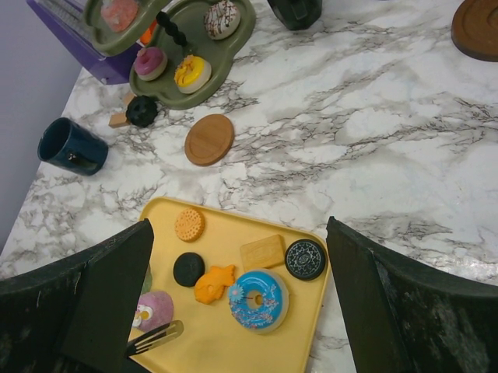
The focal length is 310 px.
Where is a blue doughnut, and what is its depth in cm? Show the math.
Location: (263, 318)
Edges: (258, 270), (258, 332)
Span in pixels = 332 - 270 = 62 px
Physical span ≈ 6.5 cm
Depth = focal length · physical span / span in pixels = 310 · 6.5 / 62 = 32.5 cm
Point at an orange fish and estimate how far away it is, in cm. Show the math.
Location: (210, 287)
Edges: (197, 300), (233, 265)
Span in pixels = √((233 - 197)² + (300 - 265)²) = 50 px
Physical span ≈ 6.3 cm
Depth = focal length · physical span / span in pixels = 310 · 6.3 / 50 = 39.1 cm
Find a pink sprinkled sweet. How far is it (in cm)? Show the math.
Location: (151, 60)
Edges: (144, 80), (156, 47)
Span in pixels = √((156 - 144)² + (80 - 47)²) = 35 px
Physical span ≈ 6.9 cm
Depth = focal length · physical span / span in pixels = 310 · 6.9 / 35 = 61.1 cm
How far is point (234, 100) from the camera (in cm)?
49.7
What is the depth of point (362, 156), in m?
0.370
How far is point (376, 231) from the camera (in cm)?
33.3
